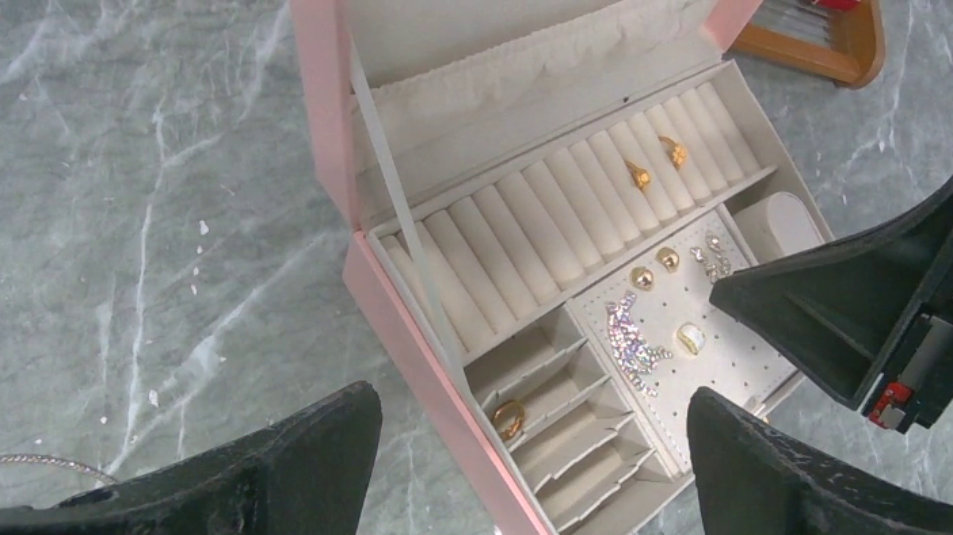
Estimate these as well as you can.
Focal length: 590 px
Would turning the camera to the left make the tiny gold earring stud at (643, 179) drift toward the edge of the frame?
yes
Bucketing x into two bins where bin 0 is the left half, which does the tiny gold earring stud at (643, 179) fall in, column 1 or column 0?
column 1
